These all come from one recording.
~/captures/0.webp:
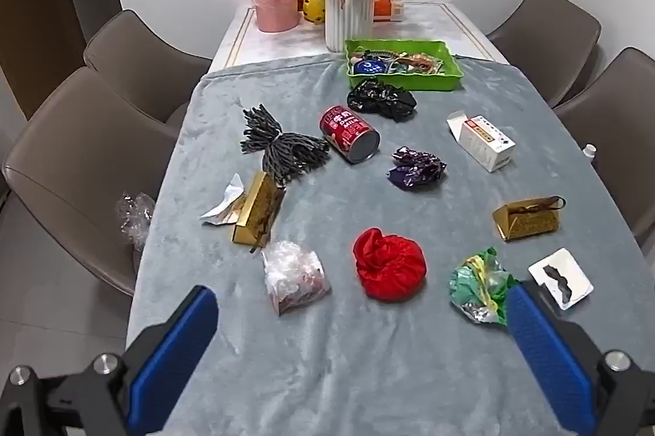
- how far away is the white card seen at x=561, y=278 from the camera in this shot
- 0.406 m
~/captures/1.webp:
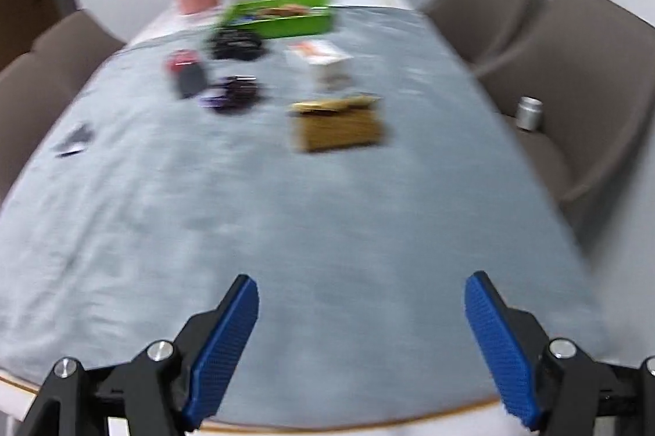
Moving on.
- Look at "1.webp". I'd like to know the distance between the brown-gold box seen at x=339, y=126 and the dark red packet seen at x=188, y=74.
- 0.285 m
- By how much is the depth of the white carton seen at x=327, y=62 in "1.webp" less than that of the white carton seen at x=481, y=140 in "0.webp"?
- 0.081 m
